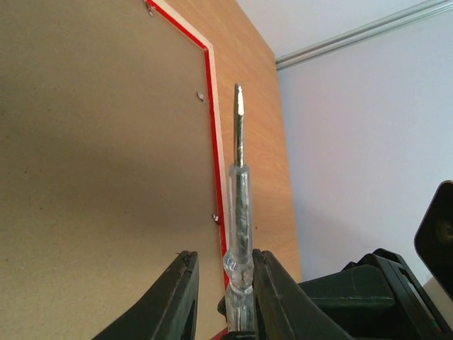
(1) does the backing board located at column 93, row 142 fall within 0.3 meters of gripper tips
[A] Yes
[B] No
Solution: A
